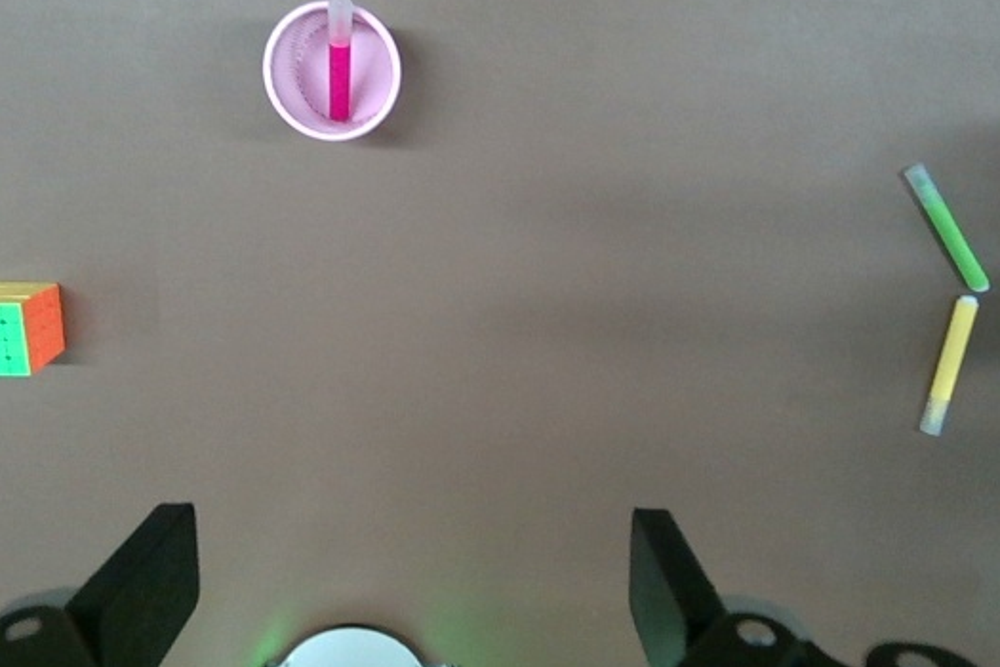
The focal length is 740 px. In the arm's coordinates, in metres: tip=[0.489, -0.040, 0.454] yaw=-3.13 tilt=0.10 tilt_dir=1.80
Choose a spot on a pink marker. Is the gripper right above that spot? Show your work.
Pink marker: at (338, 6)
Spot straight below the gripper: (436, 244)
Gap right in the picture ≈ -0.055 m
Gap up in the picture ≈ 0.171 m
Picture right, in the arm's axes = (cos(yaw), sin(yaw)) = (cos(-3.13), sin(-3.13)) = (-1.000, -0.012)
Picture up, in the arm's axes = (-sin(yaw), cos(yaw)) = (0.012, -1.000)
Move = gap right · picture right + gap up · picture up = -0.055 · (-1.000, -0.012) + 0.171 · (0.012, -1.000) = (0.057, -0.170) m
Goal = tip + move = (0.489, -0.040) + (0.057, -0.170) = (0.546, -0.210) m
Distance to move = √(0.057² + (-0.170)²) = 0.179 m
Lined up (within 0.02 m)? 0.179 ≥ 0.02, so no
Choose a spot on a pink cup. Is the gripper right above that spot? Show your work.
Pink cup: at (288, 82)
Spot straight below the gripper: (436, 244)
Gap right in the picture ≈ -0.105 m
Gap up in the picture ≈ 0.130 m
Picture right, in the arm's axes = (cos(yaw), sin(yaw)) = (cos(-3.13), sin(-3.13)) = (-1.000, -0.012)
Picture up, in the arm's axes = (-sin(yaw), cos(yaw)) = (0.012, -1.000)
Move = gap right · picture right + gap up · picture up = -0.105 · (-1.000, -0.012) + 0.130 · (0.012, -1.000) = (0.107, -0.129) m
Goal = tip + move = (0.489, -0.040) + (0.107, -0.129) = (0.596, -0.169) m
Distance to move = √(0.107² + (-0.129)²) = 0.168 m
Lined up (within 0.02 m)? 0.168 ≥ 0.02, so no
